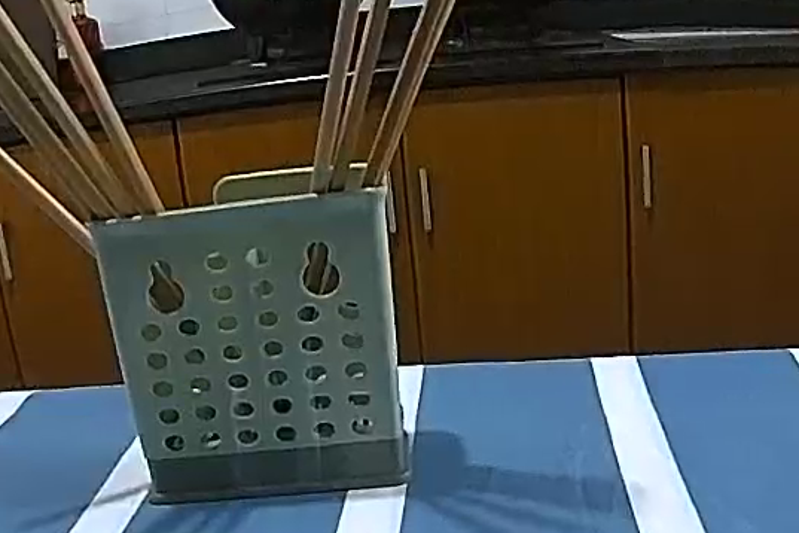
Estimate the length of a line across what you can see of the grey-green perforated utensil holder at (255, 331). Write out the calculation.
Physical size ≈ 12.7 cm
Opposite edges: (116, 347), (395, 322)
Size in pixels = sqrt((395 - 116)^2 + (347 - 322)^2) = 280 px
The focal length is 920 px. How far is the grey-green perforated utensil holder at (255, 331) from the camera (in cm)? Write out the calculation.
Distance from the camera = focal length * physical size / size in pixels = 920 * 12.7 / 280 = 41.7 cm
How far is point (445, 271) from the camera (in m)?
1.56
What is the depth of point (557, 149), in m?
1.47
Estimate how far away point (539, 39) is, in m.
1.60
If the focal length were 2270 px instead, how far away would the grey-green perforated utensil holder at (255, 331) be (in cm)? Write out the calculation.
Distance from the camera = focal length * physical size / size in pixels = 2270 * 12.7 / 280 = 103.0 cm
